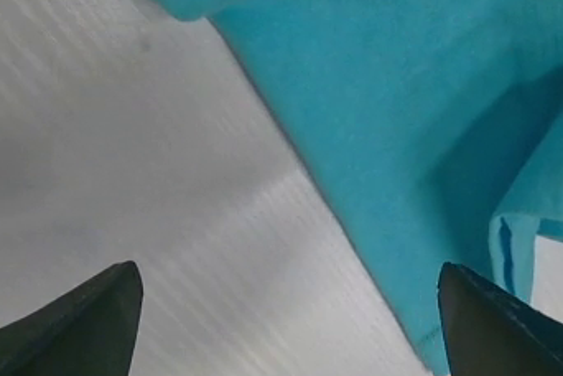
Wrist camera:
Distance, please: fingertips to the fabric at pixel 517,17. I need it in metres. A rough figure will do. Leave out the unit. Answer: 0.11
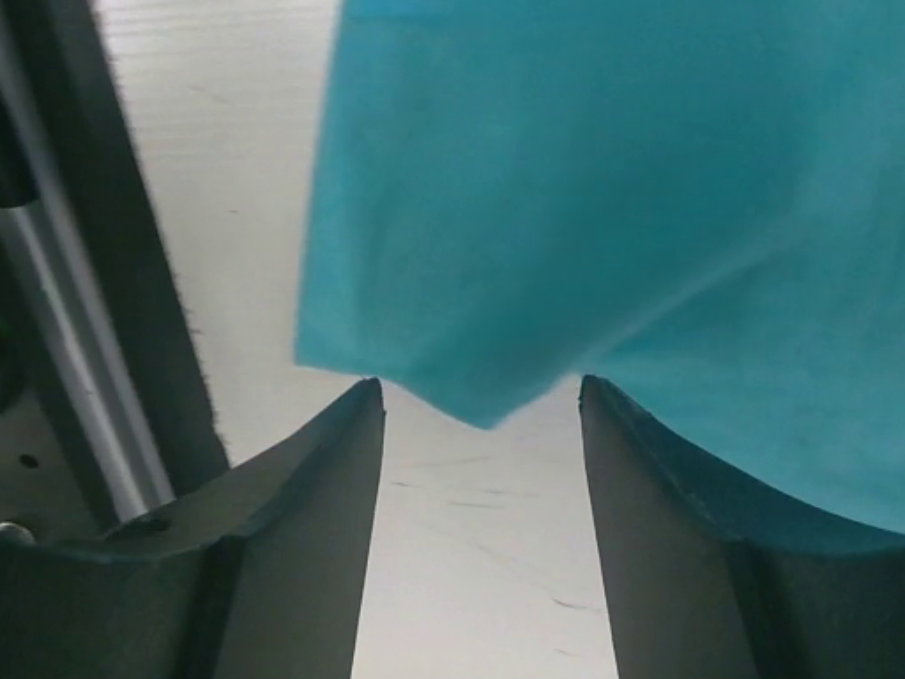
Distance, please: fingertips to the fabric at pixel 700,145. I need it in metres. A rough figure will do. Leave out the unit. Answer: 0.08
